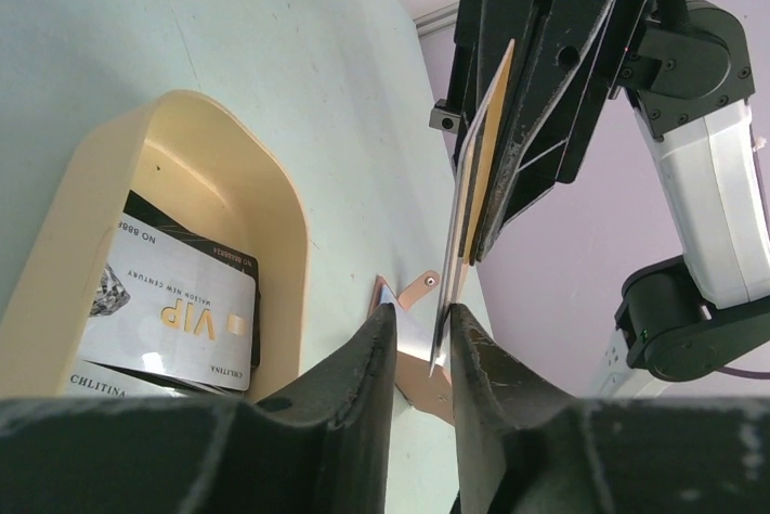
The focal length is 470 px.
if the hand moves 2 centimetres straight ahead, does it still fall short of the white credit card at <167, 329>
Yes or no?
no
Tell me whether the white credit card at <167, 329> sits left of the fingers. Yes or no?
yes
